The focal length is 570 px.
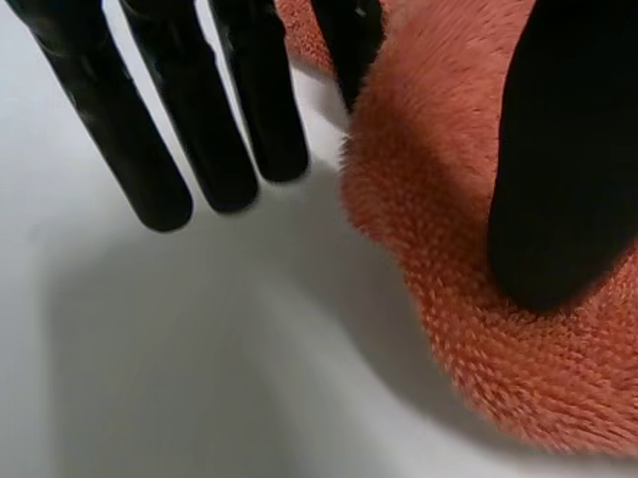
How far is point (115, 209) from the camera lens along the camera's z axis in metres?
0.307

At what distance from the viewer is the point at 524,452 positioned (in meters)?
0.219

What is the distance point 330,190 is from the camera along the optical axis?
0.315m

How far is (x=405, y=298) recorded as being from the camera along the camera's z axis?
26.9 cm
